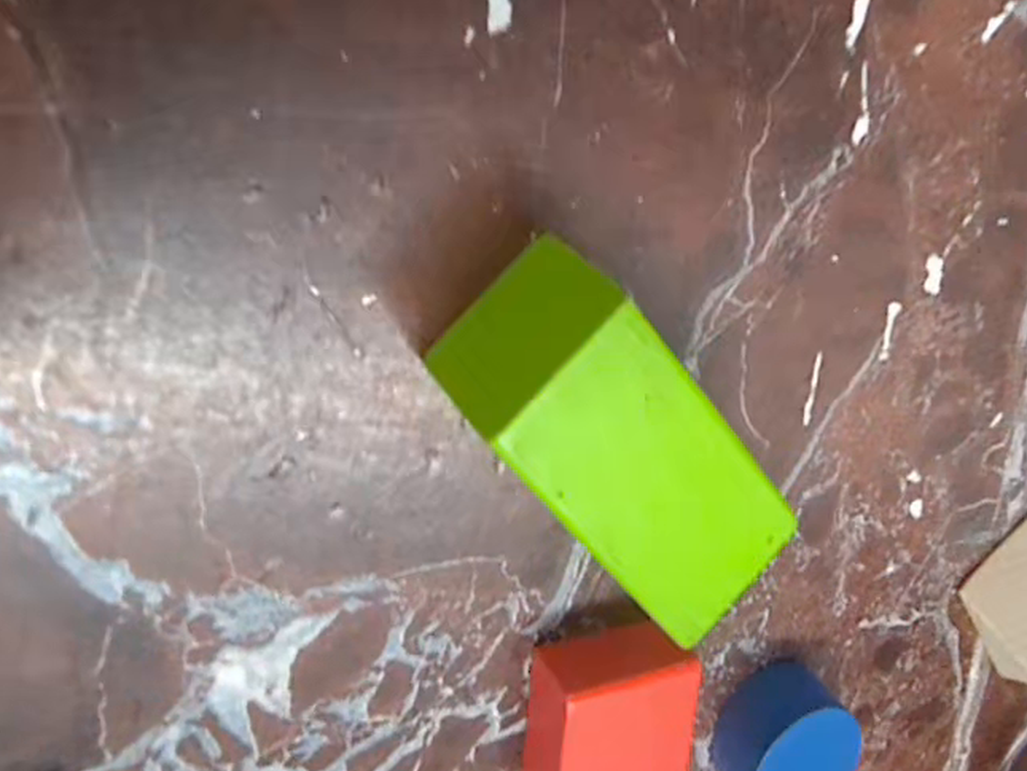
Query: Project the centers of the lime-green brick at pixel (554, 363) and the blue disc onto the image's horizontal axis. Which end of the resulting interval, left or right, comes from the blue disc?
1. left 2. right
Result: 2.
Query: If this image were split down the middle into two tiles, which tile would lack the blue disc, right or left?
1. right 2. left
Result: 2.
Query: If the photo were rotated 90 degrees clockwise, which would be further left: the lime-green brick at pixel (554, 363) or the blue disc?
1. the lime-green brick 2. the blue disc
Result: 2.
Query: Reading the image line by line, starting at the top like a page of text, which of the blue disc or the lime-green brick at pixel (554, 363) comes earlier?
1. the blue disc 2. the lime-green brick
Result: 2.
